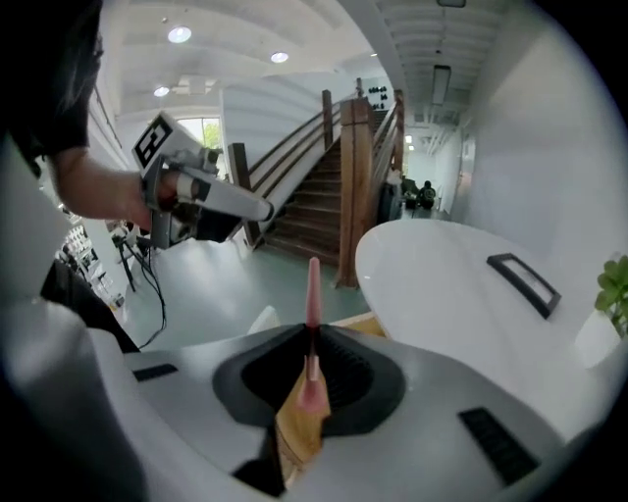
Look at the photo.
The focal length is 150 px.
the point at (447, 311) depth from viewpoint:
13.3 centimetres
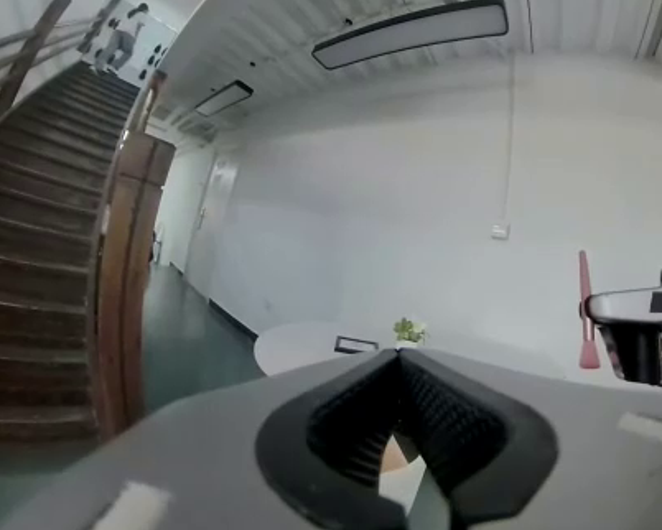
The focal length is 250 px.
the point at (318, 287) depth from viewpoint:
196.3 centimetres
